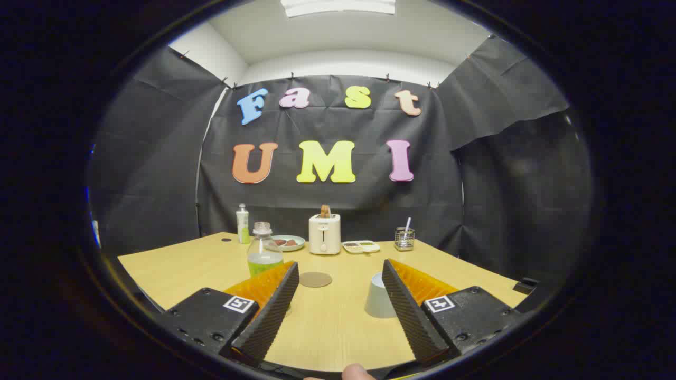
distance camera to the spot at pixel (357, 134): 986 mm
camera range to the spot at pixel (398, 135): 991 mm
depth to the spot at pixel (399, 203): 956 mm
